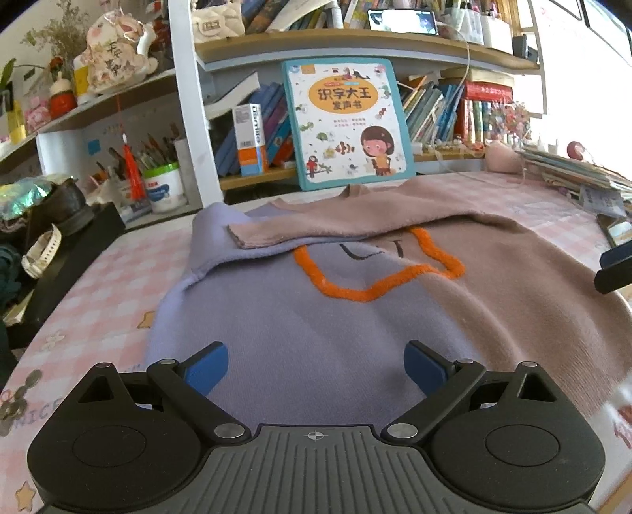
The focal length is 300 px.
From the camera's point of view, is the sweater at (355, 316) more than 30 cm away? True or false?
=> false
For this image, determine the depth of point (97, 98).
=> 40.9 cm
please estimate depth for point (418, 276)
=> 21.4 cm
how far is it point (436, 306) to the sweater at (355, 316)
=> 5.6 cm
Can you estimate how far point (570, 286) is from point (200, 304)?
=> 32.2 cm
